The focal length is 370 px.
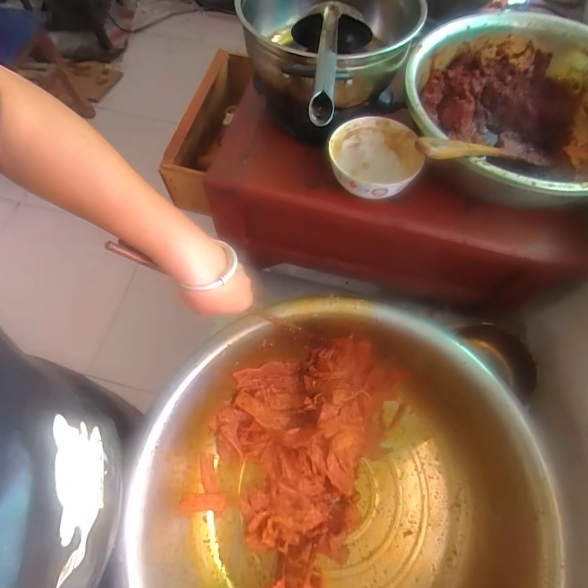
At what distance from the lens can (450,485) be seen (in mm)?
612

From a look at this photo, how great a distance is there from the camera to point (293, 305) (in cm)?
57.6

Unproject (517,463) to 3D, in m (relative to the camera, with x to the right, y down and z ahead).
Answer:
(0.302, 0.228, 0.498)

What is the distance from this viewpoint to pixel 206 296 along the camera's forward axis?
380 millimetres

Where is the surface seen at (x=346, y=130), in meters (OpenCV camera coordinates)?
(0.077, -0.242, 0.549)

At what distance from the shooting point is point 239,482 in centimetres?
62.0

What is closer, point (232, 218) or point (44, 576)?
point (44, 576)

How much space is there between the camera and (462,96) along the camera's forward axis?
54.7 centimetres

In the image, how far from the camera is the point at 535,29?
1.882 feet

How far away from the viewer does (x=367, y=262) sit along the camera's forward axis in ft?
2.25

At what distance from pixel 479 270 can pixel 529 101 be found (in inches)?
11.55

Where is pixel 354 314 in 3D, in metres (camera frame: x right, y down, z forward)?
(0.094, 0.032, 0.573)

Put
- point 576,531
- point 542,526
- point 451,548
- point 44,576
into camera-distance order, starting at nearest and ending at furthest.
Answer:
point 44,576 < point 542,526 < point 576,531 < point 451,548

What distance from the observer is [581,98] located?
0.60 m

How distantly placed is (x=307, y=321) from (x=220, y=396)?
0.637ft

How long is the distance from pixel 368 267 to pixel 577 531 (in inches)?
19.38

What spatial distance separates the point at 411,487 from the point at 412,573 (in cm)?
11.8

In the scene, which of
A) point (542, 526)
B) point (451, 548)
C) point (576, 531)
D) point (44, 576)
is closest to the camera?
point (44, 576)

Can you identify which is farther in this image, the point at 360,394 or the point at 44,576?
the point at 360,394

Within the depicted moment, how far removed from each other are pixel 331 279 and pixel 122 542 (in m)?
0.56

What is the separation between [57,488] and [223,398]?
40.5cm

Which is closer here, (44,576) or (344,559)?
(44,576)

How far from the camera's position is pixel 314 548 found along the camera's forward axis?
1.795 feet
